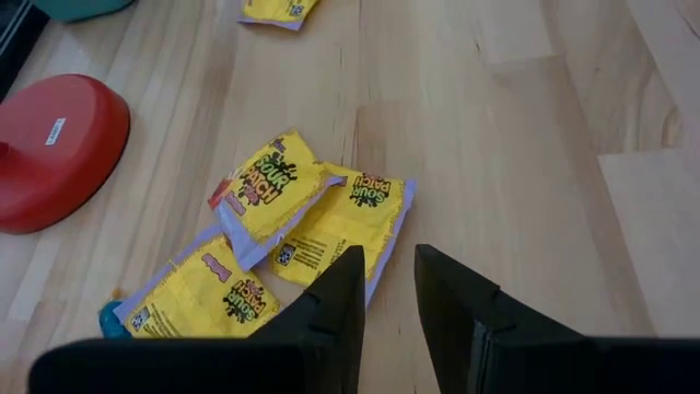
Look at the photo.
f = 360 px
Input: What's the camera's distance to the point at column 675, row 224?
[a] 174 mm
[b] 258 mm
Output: a
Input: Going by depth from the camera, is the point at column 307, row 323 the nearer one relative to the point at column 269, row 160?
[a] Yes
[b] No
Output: a
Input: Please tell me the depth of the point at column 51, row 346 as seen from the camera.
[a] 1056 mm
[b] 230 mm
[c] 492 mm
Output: b
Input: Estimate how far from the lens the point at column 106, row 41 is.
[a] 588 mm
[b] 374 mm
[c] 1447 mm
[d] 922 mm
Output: b
